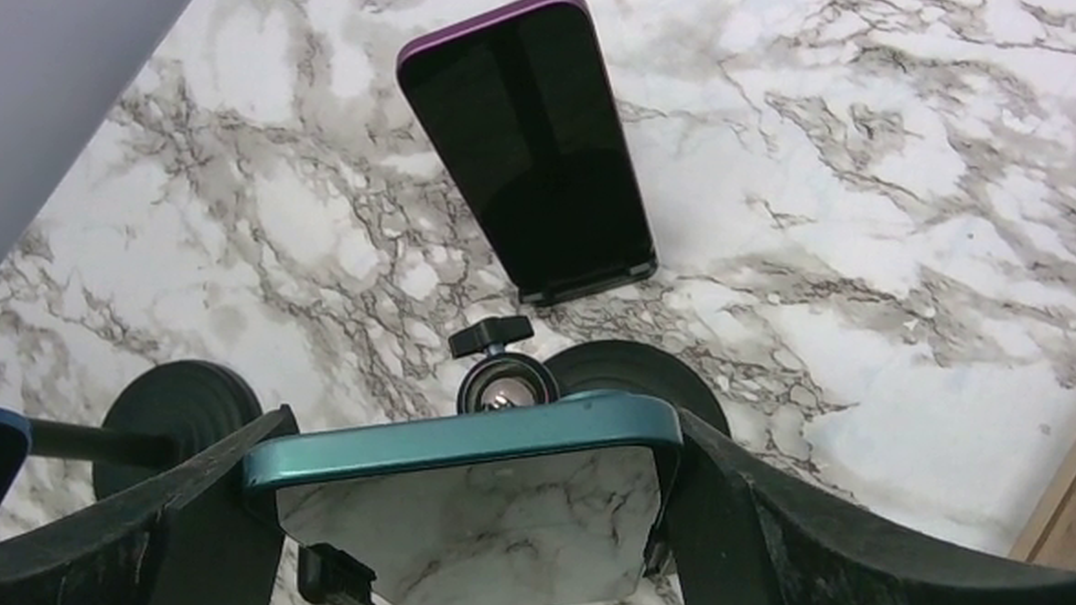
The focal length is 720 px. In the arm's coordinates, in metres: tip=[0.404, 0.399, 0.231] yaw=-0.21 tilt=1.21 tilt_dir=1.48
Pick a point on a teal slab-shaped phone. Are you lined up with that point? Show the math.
Teal slab-shaped phone: at (511, 510)
Where the gripper would land, going straight down: (624, 506)
Error right in the image ≈ 0.009 m (measured in the arm's xy plane; from this camera angle, the point appears left of the landing spot)
Error up in the image ≈ -0.018 m
Image right, in the arm's axes = (cos(yaw), sin(yaw)) = (cos(-0.21), sin(-0.21)) = (0.978, -0.208)
Image up, in the arm's axes = (-sin(yaw), cos(yaw)) = (0.208, 0.978)
Move = error right × image right + error up × image up = 0.009 × (0.978, -0.208) + (-0.018) × (0.208, 0.978) = (0.005, -0.019) m
Goal = tip + move = (0.404, 0.399) + (0.005, -0.019) = (0.409, 0.380) m
Length of the move = √(0.005² + (-0.019)²) = 0.01965 m
Lined up (within 0.02 m)? 0.01965 < 0.02, so yes
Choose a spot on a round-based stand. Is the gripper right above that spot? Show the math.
Round-based stand: at (194, 403)
Where the gripper would land, going straight down: (624, 506)
Error right in the image ≈ -0.241 m
Error up in the image ≈ 0.064 m
Image right, in the arm's axes = (cos(yaw), sin(yaw)) = (cos(-0.21), sin(-0.21)) = (0.978, -0.208)
Image up, in the arm's axes = (-sin(yaw), cos(yaw)) = (0.208, 0.978)
Move = error right × image right + error up × image up = -0.241 × (0.978, -0.208) + 0.064 × (0.208, 0.978) = (-0.222, 0.113) m
Goal = tip + move = (0.404, 0.399) + (-0.222, 0.113) = (0.182, 0.512) m
Length of the move = √((-0.222)² + 0.113²) = 0.249 m
Lined up (within 0.02 m)? 0.249 ≥ 0.02, so no
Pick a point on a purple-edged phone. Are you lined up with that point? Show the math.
Purple-edged phone: at (507, 90)
Where the gripper would land, going straight down: (624, 506)
Error right in the image ≈ -0.015 m
Error up in the image ≈ 0.137 m
Image right, in the arm's axes = (cos(yaw), sin(yaw)) = (cos(-0.21), sin(-0.21)) = (0.978, -0.208)
Image up, in the arm's axes = (-sin(yaw), cos(yaw)) = (0.208, 0.978)
Move = error right × image right + error up × image up = -0.015 × (0.978, -0.208) + 0.137 × (0.208, 0.978) = (0.014, 0.137) m
Goal = tip + move = (0.404, 0.399) + (0.014, 0.137) = (0.418, 0.536) m
Length of the move = √(0.014² + 0.137²) = 0.138 m
Lined up (within 0.02 m)? 0.138 ≥ 0.02, so no
